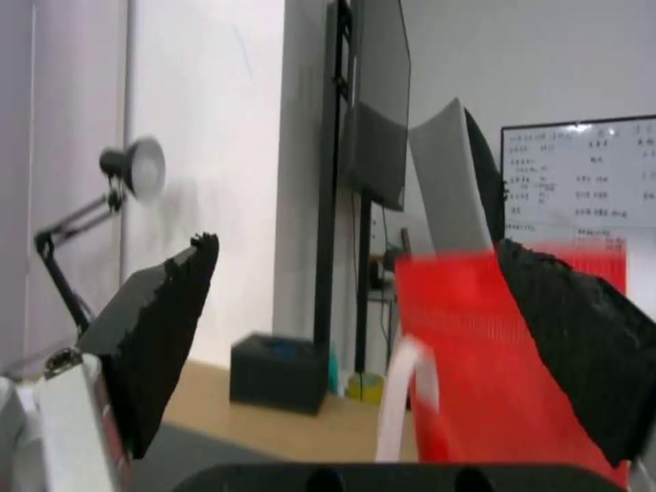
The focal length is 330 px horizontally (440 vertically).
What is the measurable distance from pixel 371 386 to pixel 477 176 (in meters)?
0.94

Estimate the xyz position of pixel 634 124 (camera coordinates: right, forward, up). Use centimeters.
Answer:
(208.6, 225.7, 63.2)

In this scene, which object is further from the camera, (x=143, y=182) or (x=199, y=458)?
(x=143, y=182)

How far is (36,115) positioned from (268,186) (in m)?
0.87

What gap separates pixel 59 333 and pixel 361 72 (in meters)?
1.14

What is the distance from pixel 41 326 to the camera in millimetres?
1110

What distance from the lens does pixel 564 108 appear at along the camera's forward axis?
2479mm

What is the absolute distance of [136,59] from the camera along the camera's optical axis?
1017 millimetres

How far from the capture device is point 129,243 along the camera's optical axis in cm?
104.5

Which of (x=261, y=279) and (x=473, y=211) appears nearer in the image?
(x=261, y=279)

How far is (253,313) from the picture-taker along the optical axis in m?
0.91

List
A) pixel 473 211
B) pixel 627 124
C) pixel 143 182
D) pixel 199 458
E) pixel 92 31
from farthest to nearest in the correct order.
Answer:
pixel 627 124, pixel 473 211, pixel 92 31, pixel 143 182, pixel 199 458

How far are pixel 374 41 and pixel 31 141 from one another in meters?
1.16

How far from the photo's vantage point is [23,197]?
109.9 cm

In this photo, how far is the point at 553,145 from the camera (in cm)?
242.2

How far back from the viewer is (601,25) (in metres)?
2.39

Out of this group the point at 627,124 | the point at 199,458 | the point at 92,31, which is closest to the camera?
the point at 199,458

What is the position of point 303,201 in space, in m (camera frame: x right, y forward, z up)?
(-0.077, 1.023, 0.104)

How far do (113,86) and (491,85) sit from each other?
103.44 inches

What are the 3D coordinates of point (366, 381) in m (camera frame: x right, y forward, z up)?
(0.127, 1.121, -0.340)

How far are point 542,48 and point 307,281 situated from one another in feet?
8.35

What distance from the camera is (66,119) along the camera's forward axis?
1.07 m
